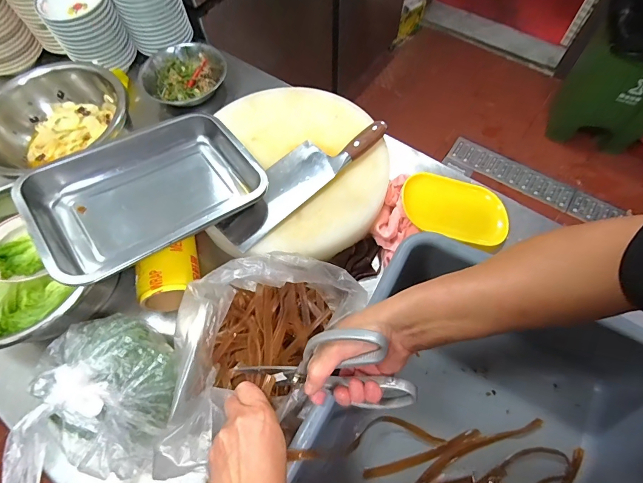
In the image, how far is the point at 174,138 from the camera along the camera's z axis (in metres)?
0.576

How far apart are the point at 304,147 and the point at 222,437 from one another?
1.496 feet

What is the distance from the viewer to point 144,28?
2.376 ft

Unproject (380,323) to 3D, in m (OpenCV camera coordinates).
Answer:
(0.055, 0.076, 0.324)

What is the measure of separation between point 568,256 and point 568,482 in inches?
13.53

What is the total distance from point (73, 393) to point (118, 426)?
0.069 m

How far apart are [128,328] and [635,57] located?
78.28 inches

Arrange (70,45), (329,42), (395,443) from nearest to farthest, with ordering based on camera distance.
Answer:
(395,443), (70,45), (329,42)

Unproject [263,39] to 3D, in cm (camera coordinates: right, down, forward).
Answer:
(-24.5, -85.2, 148.0)

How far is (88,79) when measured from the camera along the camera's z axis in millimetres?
639

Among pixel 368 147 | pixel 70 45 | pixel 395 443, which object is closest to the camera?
pixel 395 443

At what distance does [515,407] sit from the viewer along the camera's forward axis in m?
0.494

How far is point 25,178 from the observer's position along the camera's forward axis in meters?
0.473

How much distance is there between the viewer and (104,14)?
2.243 ft

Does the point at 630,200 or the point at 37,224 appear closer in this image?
the point at 37,224

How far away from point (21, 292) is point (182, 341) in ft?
1.022

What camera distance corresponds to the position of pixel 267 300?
1.687ft

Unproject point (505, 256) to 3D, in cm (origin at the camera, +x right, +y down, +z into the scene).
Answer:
(17.1, 1.4, 32.5)

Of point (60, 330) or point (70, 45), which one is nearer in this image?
point (60, 330)

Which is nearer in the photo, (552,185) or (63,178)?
(63,178)

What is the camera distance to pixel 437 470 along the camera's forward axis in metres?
0.465

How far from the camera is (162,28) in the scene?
0.738 meters

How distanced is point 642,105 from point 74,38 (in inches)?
78.00
